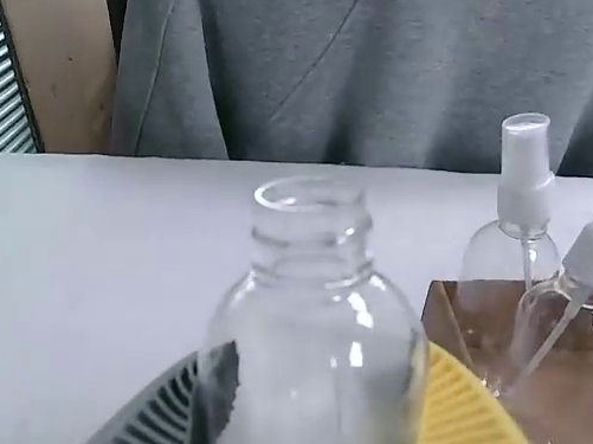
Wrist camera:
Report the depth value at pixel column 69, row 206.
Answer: ~40.3 cm
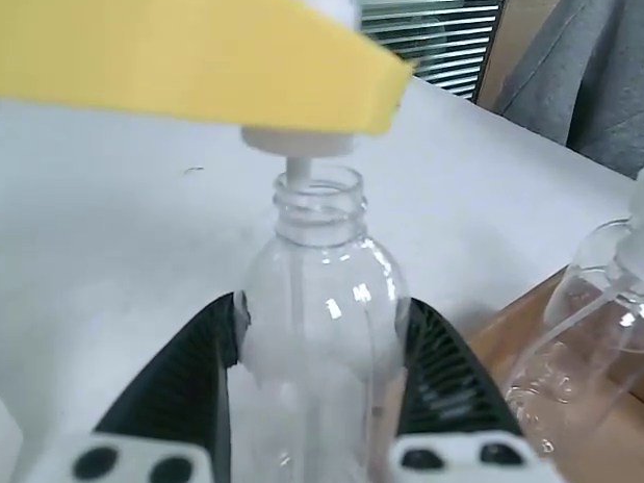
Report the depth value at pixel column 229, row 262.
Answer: ~30.1 cm
